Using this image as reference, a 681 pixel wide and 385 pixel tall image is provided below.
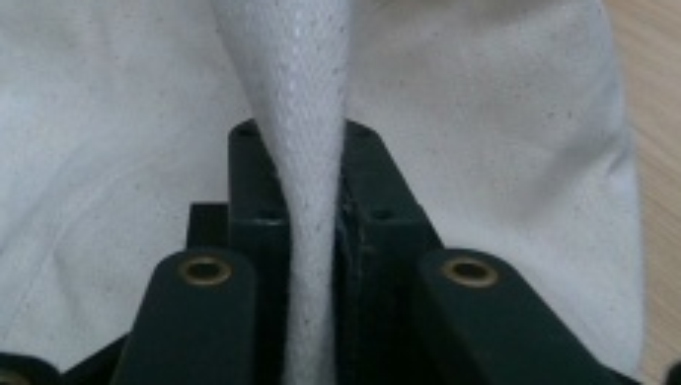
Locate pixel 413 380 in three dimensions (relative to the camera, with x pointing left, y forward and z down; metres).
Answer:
(-0.008, 0.082, 0.022)

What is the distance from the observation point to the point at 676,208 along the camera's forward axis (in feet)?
0.87

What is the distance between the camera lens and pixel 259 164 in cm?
9.5

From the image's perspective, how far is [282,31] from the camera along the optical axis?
0.08 metres

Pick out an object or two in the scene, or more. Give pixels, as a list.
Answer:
- bag (105, 66)

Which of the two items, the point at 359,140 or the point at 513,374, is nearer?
the point at 513,374

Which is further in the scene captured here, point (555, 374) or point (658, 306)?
point (658, 306)

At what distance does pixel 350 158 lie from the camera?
0.10 metres

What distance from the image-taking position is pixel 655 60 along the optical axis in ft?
0.94

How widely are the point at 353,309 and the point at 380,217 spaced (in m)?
0.01

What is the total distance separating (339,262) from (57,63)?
0.13m

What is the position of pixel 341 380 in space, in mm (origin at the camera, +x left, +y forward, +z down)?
(0, 87, 24)

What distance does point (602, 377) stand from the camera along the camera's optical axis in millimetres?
61

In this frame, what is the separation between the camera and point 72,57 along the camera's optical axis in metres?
0.17

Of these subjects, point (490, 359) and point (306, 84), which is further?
point (306, 84)

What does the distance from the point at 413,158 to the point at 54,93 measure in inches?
4.14

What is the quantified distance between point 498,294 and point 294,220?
1.03 inches

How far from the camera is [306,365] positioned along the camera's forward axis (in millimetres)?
84
